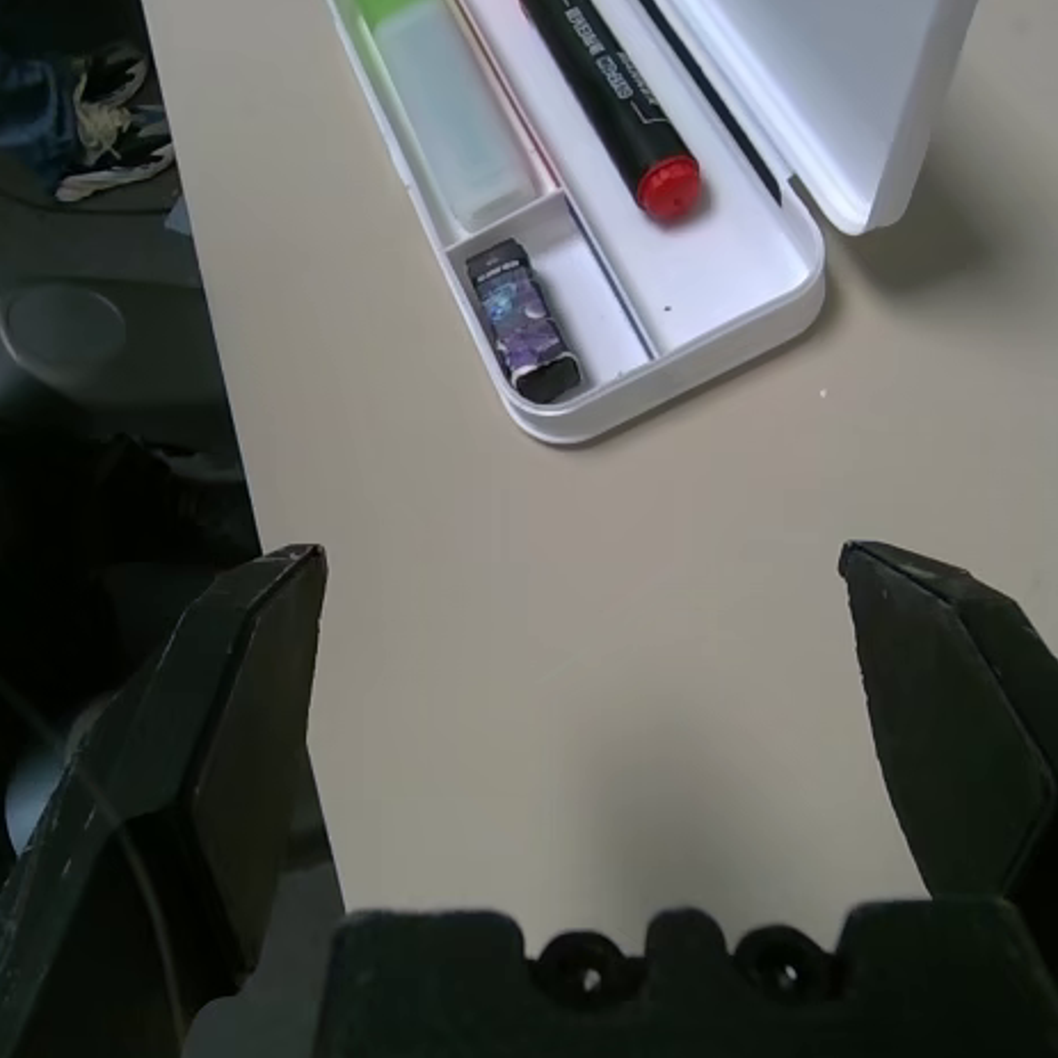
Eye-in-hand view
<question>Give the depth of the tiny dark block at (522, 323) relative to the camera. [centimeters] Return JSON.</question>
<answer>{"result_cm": 22.8}</answer>
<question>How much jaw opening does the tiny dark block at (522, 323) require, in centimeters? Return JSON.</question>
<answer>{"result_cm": 1.7}</answer>
